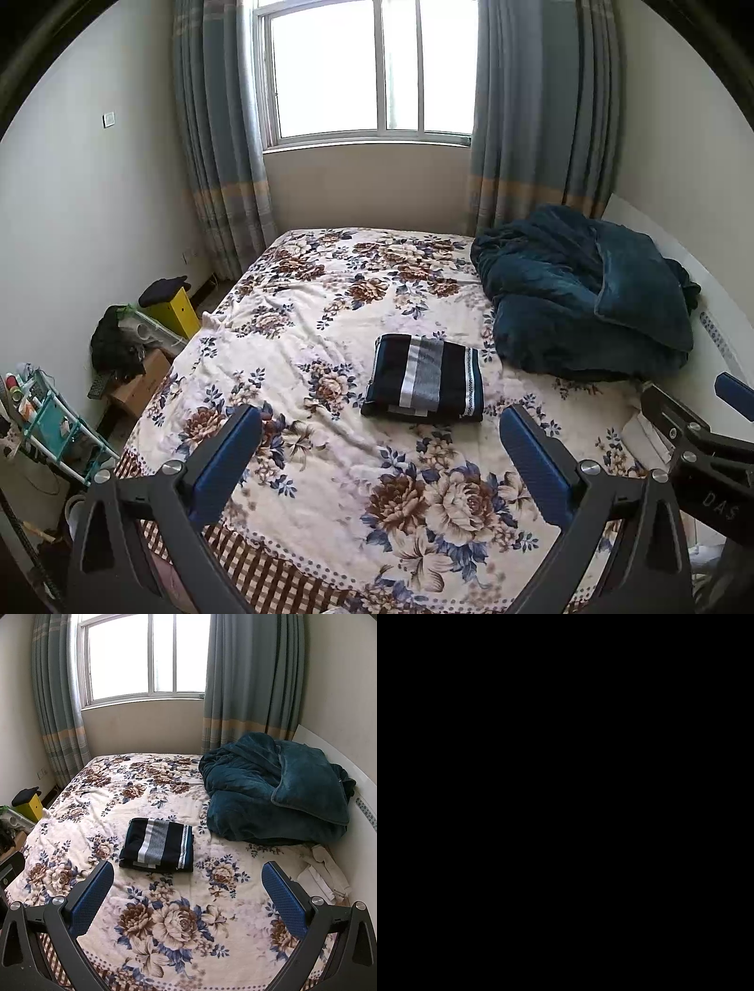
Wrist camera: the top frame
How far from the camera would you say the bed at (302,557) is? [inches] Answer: 20.1 inches.
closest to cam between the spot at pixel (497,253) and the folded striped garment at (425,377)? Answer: The folded striped garment at (425,377).
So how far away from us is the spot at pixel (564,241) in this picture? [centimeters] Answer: 106.1 centimeters.
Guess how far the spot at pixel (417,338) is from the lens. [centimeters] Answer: 109.4 centimeters.
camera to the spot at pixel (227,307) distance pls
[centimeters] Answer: 140.9 centimeters.
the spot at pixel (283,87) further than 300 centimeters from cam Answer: No.
